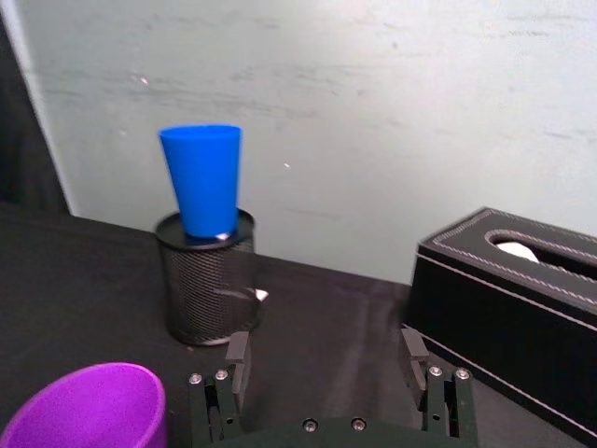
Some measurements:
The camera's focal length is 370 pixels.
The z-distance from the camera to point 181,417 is 10.0 inches.
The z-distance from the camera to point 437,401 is 5.1 inches.
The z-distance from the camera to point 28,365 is 11.5 inches.
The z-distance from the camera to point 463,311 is 11.2 inches.
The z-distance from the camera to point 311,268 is 17.4 inches.
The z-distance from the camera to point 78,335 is 12.8 inches.
